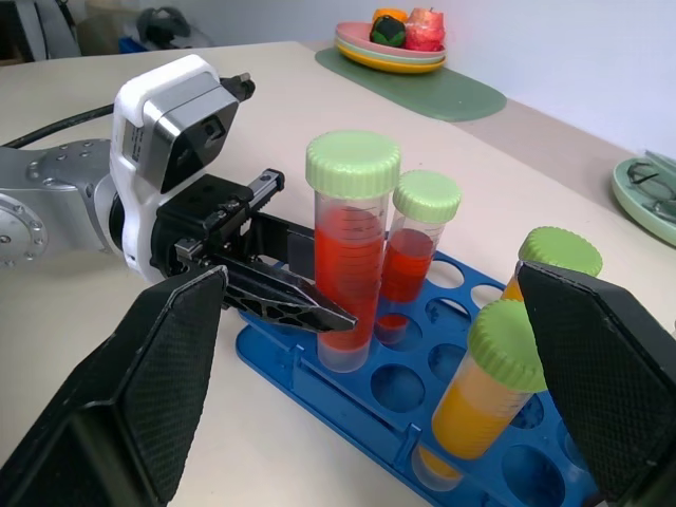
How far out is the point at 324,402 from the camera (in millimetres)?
222

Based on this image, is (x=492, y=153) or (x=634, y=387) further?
(x=492, y=153)

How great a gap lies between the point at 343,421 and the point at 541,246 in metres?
0.13

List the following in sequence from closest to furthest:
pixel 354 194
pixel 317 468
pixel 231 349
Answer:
1. pixel 354 194
2. pixel 317 468
3. pixel 231 349

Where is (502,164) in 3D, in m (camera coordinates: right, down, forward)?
(0.216, -0.107, 0.517)

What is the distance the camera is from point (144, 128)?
158mm

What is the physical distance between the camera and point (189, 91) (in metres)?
0.17

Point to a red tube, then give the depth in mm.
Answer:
(348, 255), 165 mm

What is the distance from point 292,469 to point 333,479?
0.02 metres

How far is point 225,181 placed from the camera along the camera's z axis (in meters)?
0.22

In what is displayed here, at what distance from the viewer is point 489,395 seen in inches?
5.87

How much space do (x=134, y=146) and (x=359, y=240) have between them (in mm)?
98

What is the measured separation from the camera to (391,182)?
15.0 centimetres

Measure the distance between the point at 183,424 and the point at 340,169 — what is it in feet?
0.31

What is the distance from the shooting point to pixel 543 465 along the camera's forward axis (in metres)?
0.20

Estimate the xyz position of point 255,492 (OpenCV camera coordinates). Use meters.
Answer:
(-0.037, 0.121, 0.205)

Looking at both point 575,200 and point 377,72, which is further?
point 377,72

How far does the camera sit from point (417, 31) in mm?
693
